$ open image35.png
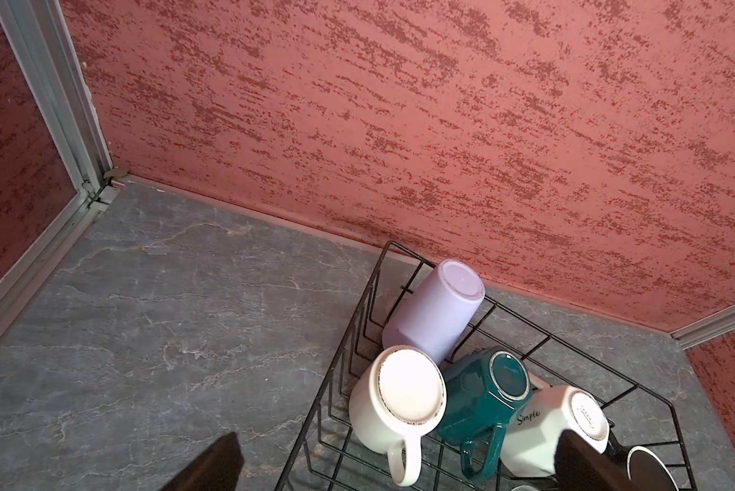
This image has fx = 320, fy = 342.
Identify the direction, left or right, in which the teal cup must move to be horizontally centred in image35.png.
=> Left
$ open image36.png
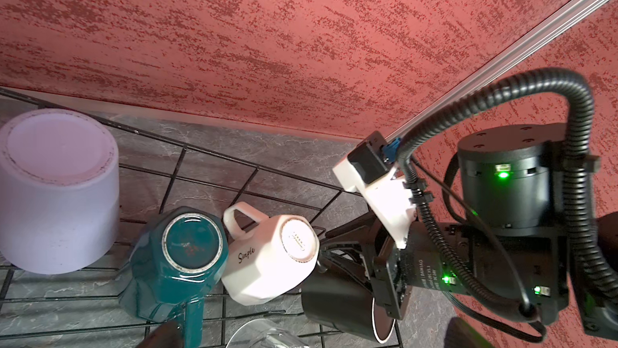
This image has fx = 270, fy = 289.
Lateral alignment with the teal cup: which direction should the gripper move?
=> Left
